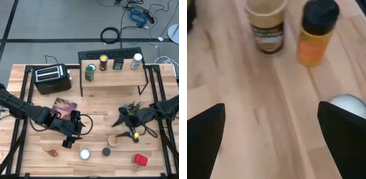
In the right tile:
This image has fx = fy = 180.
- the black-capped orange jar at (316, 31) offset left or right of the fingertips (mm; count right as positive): 65
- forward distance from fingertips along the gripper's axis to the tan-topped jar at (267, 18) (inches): 6
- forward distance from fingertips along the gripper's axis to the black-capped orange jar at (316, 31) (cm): 14
